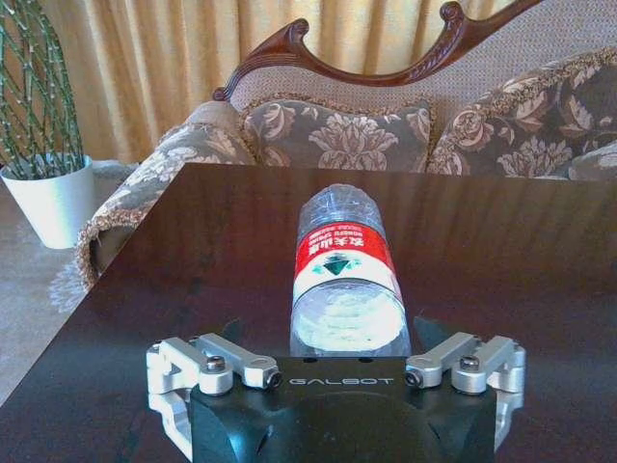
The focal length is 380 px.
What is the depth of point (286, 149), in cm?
133.2
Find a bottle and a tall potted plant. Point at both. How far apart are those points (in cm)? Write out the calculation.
Bottle: at (348, 313), depth ≈ 20.5 cm
Tall potted plant: at (45, 173), depth ≈ 154.0 cm
Gap across the image ≈ 114.2 cm
Depth gap = 154.0 - 20.5 = 133.5 cm
Distance = sqrt(gap across the image^2 + depth gap^2) = sqrt(114.2^2 + 133.5^2) = 175.7 cm
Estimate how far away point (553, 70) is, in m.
1.278
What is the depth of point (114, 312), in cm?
26.4
